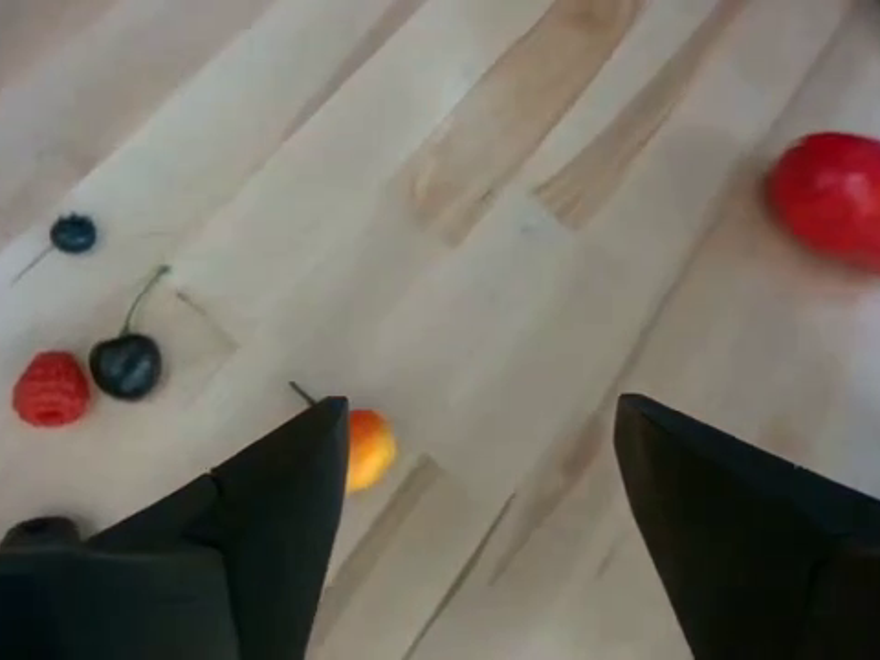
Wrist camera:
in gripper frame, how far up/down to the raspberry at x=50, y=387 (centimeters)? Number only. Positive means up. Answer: -3.5
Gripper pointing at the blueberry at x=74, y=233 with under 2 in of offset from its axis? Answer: No.
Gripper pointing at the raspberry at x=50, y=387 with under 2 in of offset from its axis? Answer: No.
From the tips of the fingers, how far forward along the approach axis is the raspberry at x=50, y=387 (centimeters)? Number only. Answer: 8.7
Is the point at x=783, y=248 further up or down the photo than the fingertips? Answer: Up.
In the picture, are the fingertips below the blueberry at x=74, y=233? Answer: Yes.
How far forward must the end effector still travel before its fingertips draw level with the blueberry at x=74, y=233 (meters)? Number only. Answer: 0.124
